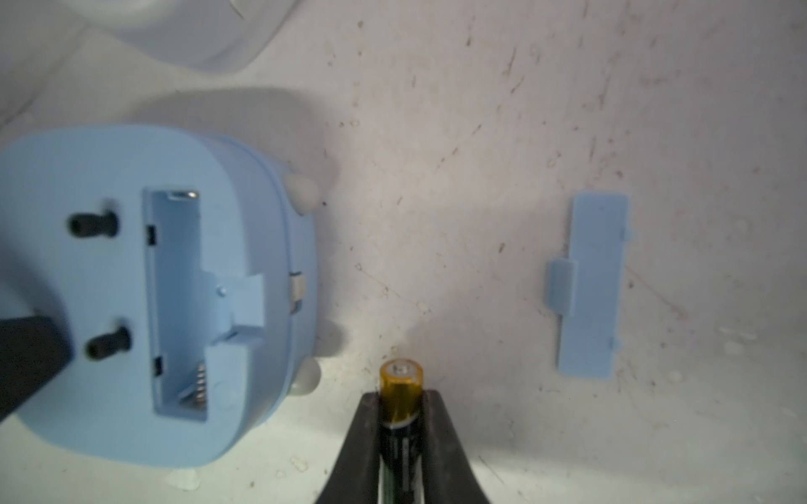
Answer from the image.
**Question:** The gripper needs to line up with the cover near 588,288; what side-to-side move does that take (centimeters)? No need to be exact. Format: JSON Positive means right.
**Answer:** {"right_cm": 6}

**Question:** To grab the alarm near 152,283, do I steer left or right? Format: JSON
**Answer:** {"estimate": "left"}

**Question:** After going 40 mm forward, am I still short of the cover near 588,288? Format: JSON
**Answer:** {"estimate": false}

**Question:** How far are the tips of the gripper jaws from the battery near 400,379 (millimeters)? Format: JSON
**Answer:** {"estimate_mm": 16}

